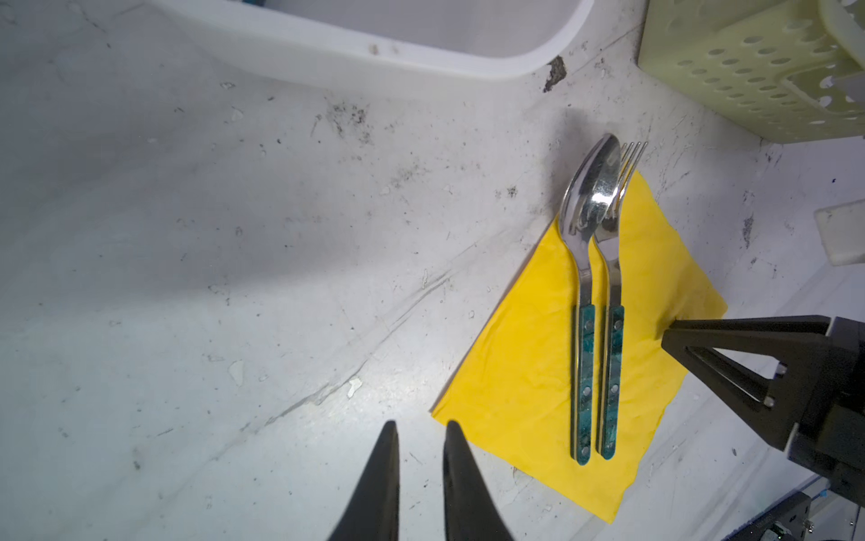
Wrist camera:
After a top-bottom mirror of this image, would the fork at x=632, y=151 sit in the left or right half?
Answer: right
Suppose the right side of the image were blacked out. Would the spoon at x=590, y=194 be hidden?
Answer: yes
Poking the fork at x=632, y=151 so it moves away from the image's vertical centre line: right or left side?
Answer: left
